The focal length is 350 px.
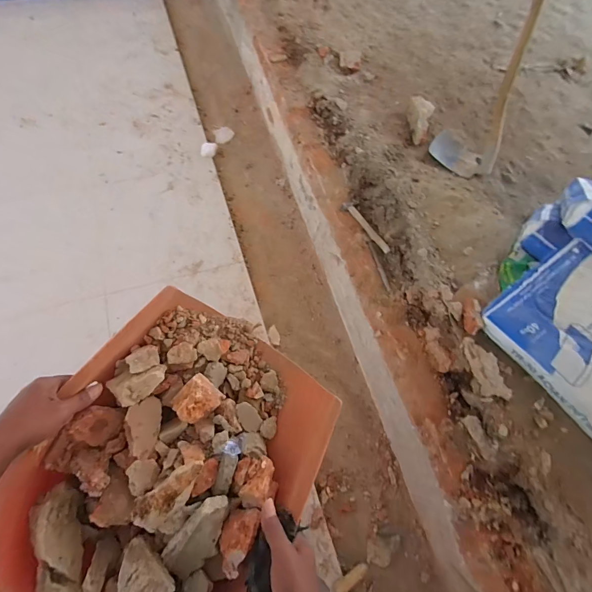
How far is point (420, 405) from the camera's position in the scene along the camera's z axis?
1136 millimetres

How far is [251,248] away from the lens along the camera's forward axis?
5.180 feet

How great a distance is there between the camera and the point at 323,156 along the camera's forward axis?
4.922 feet

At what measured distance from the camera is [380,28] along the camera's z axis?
190.3 cm

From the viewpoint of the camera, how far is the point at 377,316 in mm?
1257

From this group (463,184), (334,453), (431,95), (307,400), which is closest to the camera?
(307,400)

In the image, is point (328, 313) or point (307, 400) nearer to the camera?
point (307, 400)

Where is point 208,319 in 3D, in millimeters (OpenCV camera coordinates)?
(-143, 36, 553)

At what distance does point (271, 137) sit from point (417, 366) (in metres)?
1.418

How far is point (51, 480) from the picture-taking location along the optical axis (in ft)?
1.598

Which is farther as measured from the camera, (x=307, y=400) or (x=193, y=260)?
(x=193, y=260)

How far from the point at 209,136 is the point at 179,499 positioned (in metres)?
1.787

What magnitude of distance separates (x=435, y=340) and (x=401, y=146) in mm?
877

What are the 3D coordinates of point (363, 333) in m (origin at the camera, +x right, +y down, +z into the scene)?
(0.246, 0.134, 1.312)

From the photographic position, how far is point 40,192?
165.9cm

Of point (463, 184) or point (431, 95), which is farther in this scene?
point (431, 95)

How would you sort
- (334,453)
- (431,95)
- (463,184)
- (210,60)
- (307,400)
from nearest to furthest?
(307,400)
(334,453)
(463,184)
(431,95)
(210,60)

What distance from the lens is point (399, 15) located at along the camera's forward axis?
2.005 meters

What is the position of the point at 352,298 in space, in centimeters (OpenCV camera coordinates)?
(21.3, 0.6, 133.5)

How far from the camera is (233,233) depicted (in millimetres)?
1579

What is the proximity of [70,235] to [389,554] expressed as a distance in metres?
1.735

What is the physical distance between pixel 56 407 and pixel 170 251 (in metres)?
1.183

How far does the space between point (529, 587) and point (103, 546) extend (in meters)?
1.067
